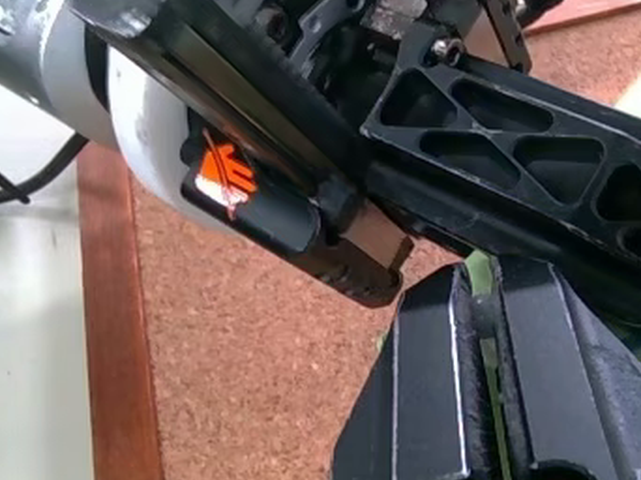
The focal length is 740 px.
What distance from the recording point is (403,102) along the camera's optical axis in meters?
0.113

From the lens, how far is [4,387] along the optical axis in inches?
9.11

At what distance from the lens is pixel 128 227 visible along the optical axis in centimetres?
25.3

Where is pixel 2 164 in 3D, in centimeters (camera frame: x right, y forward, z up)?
(-11.6, 28.9, 2.8)

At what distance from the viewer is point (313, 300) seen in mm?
231

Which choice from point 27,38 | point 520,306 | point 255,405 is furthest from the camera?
point 255,405

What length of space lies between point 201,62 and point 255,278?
0.152 metres

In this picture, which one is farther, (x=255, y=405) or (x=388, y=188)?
(x=255, y=405)

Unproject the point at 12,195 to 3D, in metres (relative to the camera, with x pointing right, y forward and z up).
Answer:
(-0.107, 0.275, 0.015)

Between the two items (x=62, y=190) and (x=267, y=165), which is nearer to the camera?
(x=267, y=165)

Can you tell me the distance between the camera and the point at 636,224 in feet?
0.314

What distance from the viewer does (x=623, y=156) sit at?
9.7 centimetres

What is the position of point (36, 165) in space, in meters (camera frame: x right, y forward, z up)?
(-0.103, 0.287, 0.027)

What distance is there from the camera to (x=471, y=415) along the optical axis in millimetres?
68

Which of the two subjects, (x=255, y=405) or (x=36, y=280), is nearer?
(x=255, y=405)

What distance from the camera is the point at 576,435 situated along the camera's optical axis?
61 millimetres

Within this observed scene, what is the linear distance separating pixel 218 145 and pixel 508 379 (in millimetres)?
61

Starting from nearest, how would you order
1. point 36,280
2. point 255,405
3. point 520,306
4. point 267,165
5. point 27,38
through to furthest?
point 520,306 → point 267,165 → point 27,38 → point 255,405 → point 36,280

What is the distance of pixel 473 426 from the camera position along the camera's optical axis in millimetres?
67

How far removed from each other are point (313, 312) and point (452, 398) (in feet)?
0.520

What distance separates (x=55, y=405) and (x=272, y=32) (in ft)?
0.501

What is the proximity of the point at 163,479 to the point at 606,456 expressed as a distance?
0.536 ft

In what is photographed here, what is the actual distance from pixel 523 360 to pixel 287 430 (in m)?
0.144
